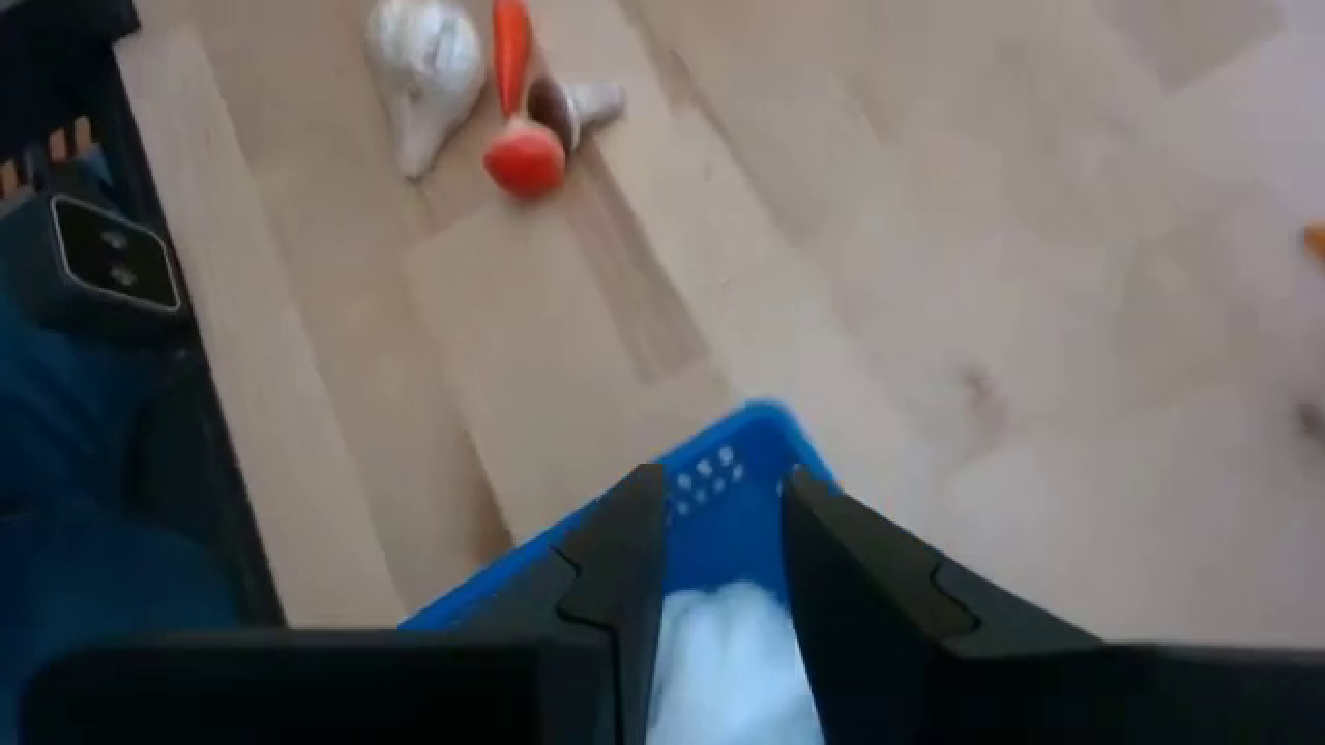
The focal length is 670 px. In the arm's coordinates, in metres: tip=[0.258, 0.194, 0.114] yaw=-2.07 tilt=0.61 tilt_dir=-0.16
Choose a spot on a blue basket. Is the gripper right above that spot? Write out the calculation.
Blue basket: at (715, 466)
Going straight down, the gripper lands at: (781, 506)
Error right in the image: about -0.015 m
Error up in the image: about 0.011 m
Image right, in the arm's axes = (cos(yaw), sin(yaw)) = (cos(-2.07), sin(-2.07)) = (-0.479, -0.878)
Image up, in the arm's axes = (-sin(yaw), cos(yaw)) = (0.878, -0.479)
Move = error right * image right + error up * image up = -0.015 * (-0.479, -0.878) + 0.011 * (0.878, -0.479) = (0.017, 0.008) m
Target = tip + move = (0.258, 0.194) + (0.017, 0.008) = (0.275, 0.202) m
Length of the move = sqrt(0.017^2 + 0.008^2) = 0.019 m
Lined up (within 0.02 m)? 0.019 < 0.02, so yes
